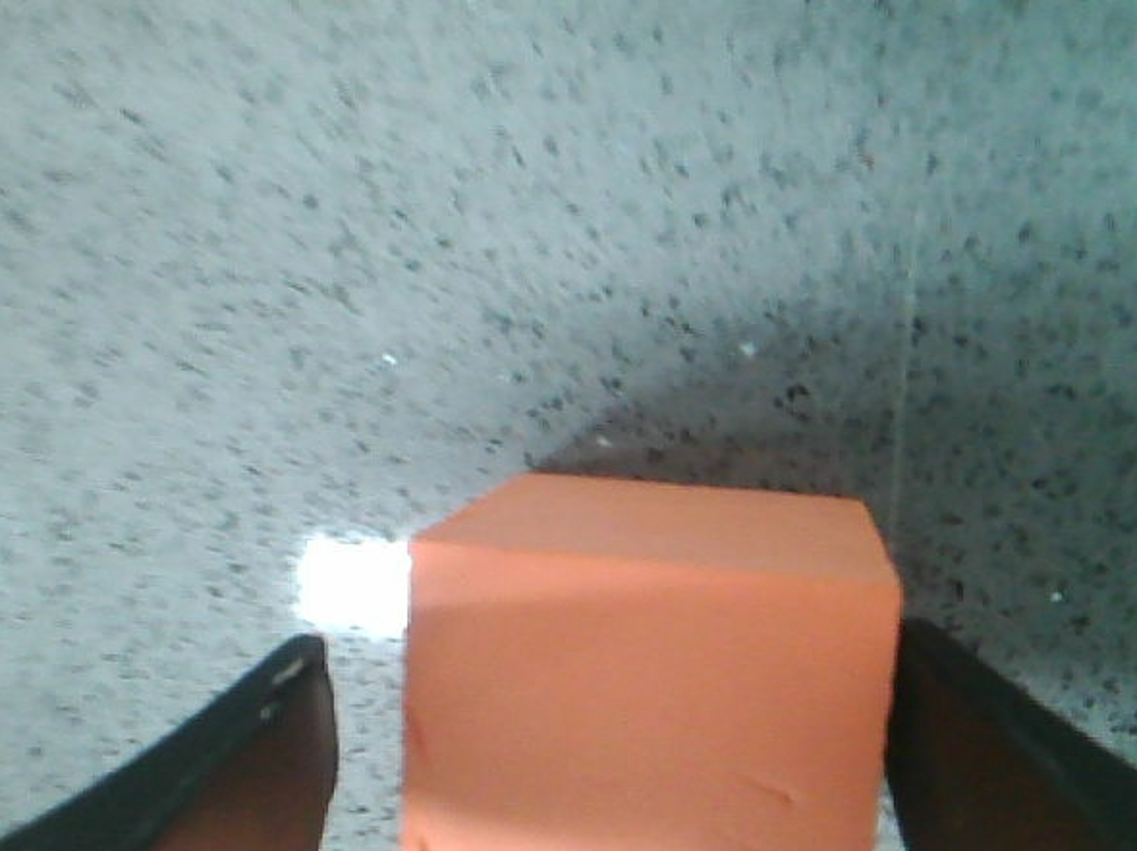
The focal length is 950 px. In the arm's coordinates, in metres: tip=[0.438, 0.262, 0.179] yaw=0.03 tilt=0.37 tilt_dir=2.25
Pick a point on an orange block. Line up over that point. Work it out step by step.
Orange block: at (647, 664)
Where the gripper would land: (630, 701)
Offset right in the image ≈ 0.002 m
Offset up in the image ≈ 0.005 m
Image right, in the arm's axes = (cos(yaw), sin(yaw)) = (cos(0.03), sin(0.03)) = (1.000, 0.030)
Image up, in the arm's axes = (-sin(yaw), cos(yaw)) = (-0.030, 1.000)
Move = offset right * image right + offset up * image up = 0.002 * (1.000, 0.030) + 0.005 * (-0.030, 1.000) = (0.002, 0.005) m
New position = tip + move = (0.438, 0.262) + (0.002, 0.005) = (0.440, 0.267) m
Distance to move = sqrt(0.002^2 + 0.005^2) = 0.005 m
Lined up to begin with (within 0.02 m)? 0.005 < 0.02, so yes
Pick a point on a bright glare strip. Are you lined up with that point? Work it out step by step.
Bright glare strip: at (352, 577)
Where the gripper would land: (630, 701)
Offset right in the image ≈ -0.068 m
Offset up in the image ≈ 0.001 m
Image right, in the arm's axes = (cos(yaw), sin(yaw)) = (cos(0.03), sin(0.03)) = (1.000, 0.030)
Image up, in the arm's axes = (-sin(yaw), cos(yaw)) = (-0.030, 1.000)
Move = offset right * image right + offset up * image up = -0.068 * (1.000, 0.030) + 0.001 * (-0.030, 1.000) = (-0.068, -0.001) m
New position = tip + move = (0.438, 0.262) + (-0.068, -0.001) = (0.370, 0.261) m
Distance to move = sqrt((-0.068)^2 + (-0.001)^2) = 0.068 m
Lined up (within 0.02 m)? 0.068 >= 0.02, so no
